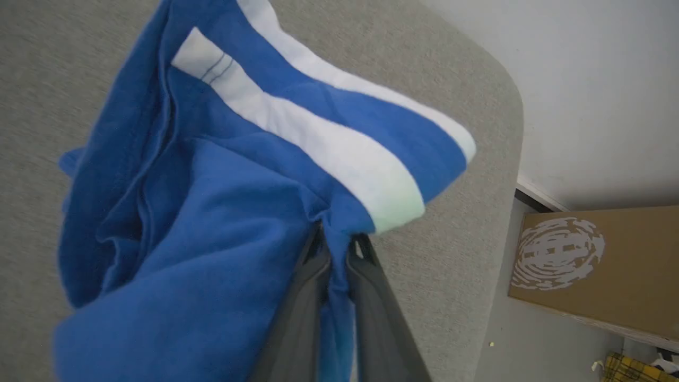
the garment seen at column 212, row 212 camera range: 11.3 cm.
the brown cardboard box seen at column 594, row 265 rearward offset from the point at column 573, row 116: 13.2 cm.
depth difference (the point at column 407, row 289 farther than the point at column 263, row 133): 4.5 cm.
